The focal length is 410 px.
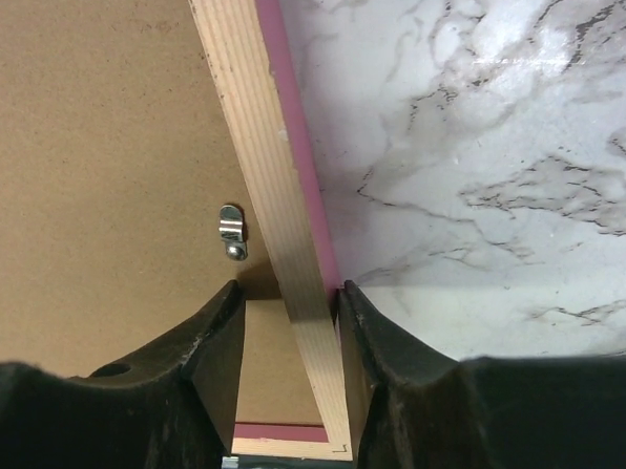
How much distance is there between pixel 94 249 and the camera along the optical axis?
16.6cm

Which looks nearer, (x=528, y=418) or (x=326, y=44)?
(x=528, y=418)

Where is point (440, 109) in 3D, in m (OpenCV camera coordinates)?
(0.035, -0.035, 0.114)

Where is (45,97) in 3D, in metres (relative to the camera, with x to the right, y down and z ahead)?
(-0.087, -0.045, 0.132)

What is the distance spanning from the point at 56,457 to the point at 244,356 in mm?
73

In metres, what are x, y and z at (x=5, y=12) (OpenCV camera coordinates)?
(-0.088, -0.064, 0.117)

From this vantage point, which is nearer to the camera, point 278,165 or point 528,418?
point 528,418

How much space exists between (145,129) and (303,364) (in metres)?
0.11

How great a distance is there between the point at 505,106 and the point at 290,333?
0.12 metres

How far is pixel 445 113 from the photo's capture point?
0.11 metres

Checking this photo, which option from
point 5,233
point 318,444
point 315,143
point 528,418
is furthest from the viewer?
point 318,444

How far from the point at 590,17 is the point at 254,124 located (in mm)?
87

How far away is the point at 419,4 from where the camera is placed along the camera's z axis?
0.329ft

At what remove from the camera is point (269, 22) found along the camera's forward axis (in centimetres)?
10.4

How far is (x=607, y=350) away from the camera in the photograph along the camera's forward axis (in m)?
0.15

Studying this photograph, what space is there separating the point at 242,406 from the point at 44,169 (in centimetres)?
11.3

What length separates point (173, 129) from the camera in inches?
5.15

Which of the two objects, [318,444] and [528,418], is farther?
[318,444]

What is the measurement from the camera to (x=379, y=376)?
66 mm

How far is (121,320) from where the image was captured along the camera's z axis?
18.7cm

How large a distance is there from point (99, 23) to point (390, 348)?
0.388 ft

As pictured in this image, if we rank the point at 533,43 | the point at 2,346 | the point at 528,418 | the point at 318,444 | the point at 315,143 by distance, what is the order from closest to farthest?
the point at 528,418 → the point at 533,43 → the point at 315,143 → the point at 318,444 → the point at 2,346

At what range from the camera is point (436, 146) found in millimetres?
120
